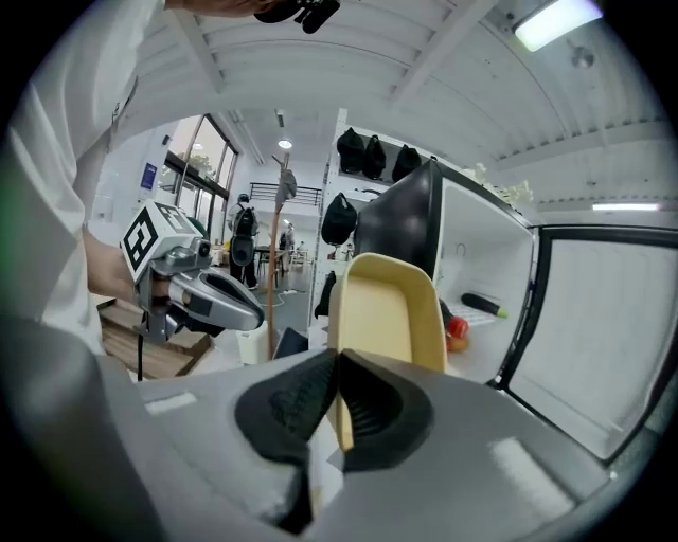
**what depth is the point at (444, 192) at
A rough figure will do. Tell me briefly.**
Approximately 7 in.

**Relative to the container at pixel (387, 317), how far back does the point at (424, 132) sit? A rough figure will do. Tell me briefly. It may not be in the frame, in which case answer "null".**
57 in farther.

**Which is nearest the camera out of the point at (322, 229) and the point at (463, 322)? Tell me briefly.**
The point at (463, 322).

